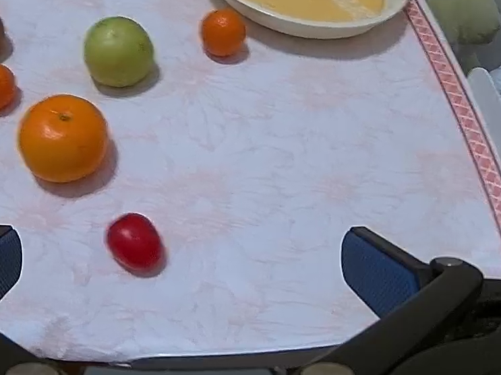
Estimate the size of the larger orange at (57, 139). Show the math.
Actual size: about 5.7 cm
Edges: (18, 139), (108, 139)
Size in the image = 108 - 18 = 90 px
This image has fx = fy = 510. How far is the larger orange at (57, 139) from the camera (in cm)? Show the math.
Distance from the camera = focal length * actual size / size in the image = 510 * 5.7 / 90 = 32.3 cm
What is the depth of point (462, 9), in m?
0.619
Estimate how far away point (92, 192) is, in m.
0.323
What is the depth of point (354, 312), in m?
0.271
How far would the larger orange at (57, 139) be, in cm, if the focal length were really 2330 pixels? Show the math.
Distance from the camera = focal length * actual size / size in the image = 2330 * 5.7 / 90 = 147.6 cm
